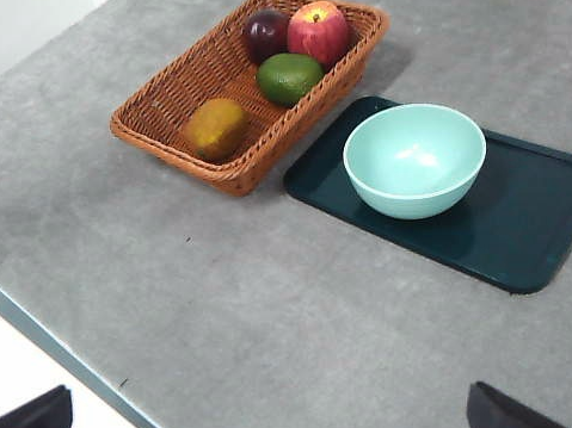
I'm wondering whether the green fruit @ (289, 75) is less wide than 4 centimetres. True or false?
false
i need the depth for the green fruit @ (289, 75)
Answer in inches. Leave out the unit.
22.4
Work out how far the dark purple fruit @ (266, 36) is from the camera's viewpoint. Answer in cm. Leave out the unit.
61.1
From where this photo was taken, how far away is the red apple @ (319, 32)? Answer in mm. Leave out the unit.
579
